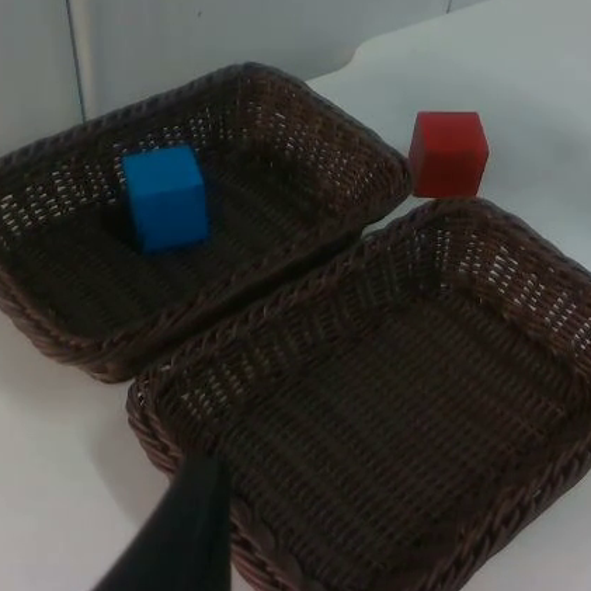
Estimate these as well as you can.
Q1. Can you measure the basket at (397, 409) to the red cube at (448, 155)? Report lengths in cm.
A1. Somewhere around 22.0 cm.

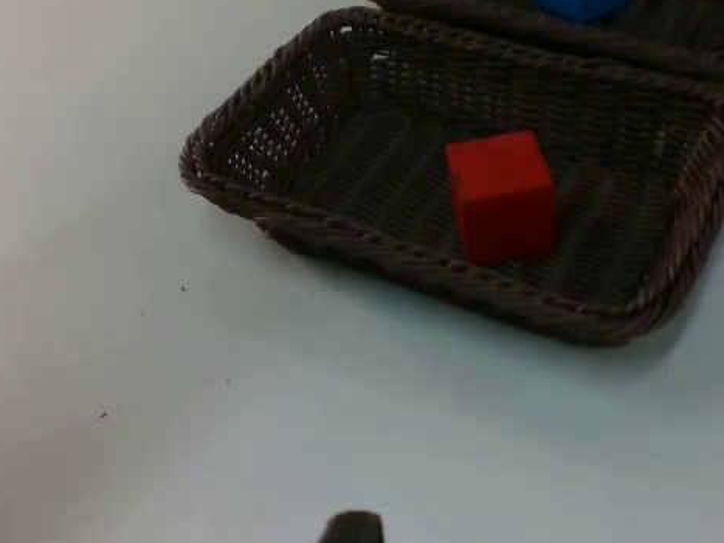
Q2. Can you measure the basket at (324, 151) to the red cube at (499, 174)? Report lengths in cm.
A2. Somewhere around 14.9 cm.

